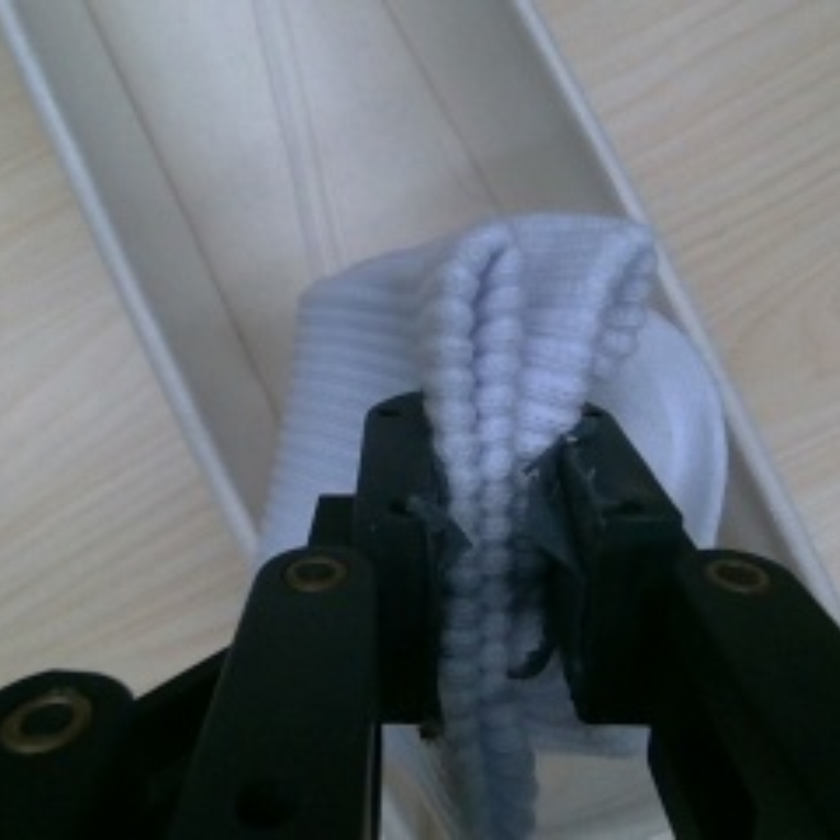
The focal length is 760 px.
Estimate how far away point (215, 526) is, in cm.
25.5
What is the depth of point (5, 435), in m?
0.259
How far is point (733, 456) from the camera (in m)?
0.159
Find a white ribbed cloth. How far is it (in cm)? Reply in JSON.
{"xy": [498, 320], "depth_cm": 10.1}
